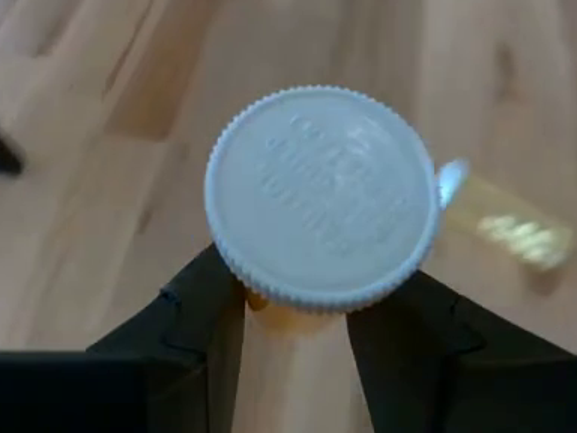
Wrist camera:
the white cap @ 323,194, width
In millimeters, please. Maybe 32 millimeters.
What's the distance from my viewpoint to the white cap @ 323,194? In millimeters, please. 66 millimeters or so.
